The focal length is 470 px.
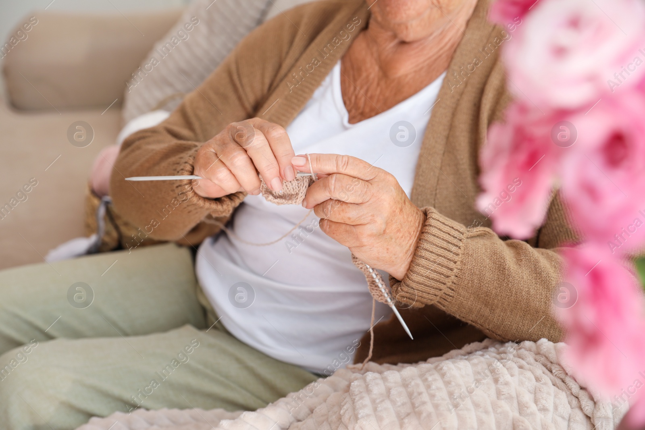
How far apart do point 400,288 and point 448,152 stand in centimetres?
29

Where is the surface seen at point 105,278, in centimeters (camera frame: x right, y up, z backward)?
(-46, -13, -101)

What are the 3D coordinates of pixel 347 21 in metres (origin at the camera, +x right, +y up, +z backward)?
(0.05, 0.40, -0.99)

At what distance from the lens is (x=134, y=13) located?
182 centimetres

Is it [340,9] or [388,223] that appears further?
[340,9]

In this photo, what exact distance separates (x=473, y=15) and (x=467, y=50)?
84mm

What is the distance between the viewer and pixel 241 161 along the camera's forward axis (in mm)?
677

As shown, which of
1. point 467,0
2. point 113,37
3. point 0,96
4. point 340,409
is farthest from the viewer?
point 0,96

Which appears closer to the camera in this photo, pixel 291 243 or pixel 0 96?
pixel 291 243

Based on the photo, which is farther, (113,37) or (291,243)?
(113,37)

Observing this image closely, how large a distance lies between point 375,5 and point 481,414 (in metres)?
0.69

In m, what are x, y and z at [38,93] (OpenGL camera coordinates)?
(-1.14, 0.49, -1.90)

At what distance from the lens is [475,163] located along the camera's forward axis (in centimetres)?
83

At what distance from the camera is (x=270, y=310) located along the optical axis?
3.00 ft

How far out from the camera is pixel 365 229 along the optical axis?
24.7 inches

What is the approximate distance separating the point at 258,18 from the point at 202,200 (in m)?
0.83

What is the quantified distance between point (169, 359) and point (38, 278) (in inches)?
13.8

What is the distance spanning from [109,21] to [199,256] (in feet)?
4.07

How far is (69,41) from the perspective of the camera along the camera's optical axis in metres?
1.81

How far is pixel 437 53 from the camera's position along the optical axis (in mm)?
896

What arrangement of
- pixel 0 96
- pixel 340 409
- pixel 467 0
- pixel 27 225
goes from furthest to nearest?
pixel 0 96 > pixel 27 225 > pixel 467 0 > pixel 340 409

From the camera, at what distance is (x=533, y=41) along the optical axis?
203mm

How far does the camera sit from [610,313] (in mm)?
206
